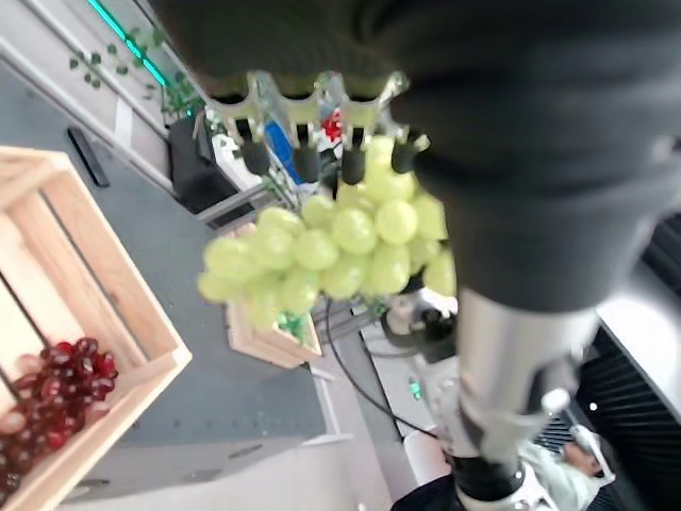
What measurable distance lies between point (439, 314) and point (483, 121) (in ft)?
0.68

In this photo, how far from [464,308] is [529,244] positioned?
1.25 inches

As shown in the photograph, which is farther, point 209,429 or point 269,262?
point 209,429

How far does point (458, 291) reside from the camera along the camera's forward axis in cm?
9.6

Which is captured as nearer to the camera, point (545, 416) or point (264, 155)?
point (545, 416)

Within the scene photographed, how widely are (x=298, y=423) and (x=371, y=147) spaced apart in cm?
100.3

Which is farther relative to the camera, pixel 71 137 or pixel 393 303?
pixel 71 137

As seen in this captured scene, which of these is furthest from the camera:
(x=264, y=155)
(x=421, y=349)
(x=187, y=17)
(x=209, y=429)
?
(x=209, y=429)

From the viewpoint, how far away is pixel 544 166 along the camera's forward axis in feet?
0.19

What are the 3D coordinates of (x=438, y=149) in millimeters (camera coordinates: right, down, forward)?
(19, -25, 68)

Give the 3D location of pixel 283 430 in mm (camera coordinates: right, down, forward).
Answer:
(-176, 432, 913)

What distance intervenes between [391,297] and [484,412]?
0.15 m

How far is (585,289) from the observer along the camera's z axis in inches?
2.89

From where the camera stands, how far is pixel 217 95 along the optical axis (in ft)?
0.36

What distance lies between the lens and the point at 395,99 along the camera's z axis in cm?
7.0

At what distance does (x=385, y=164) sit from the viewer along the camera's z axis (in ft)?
0.57

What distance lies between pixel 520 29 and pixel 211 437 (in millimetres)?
762

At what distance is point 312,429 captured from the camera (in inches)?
42.63

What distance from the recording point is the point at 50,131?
63.0cm

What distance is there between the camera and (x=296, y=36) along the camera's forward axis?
0.07 m

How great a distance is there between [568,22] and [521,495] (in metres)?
0.39

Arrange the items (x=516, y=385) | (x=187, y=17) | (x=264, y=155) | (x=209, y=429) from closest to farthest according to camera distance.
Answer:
(x=187, y=17), (x=516, y=385), (x=264, y=155), (x=209, y=429)

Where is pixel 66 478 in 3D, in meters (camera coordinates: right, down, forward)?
(-0.253, 0.185, 0.297)
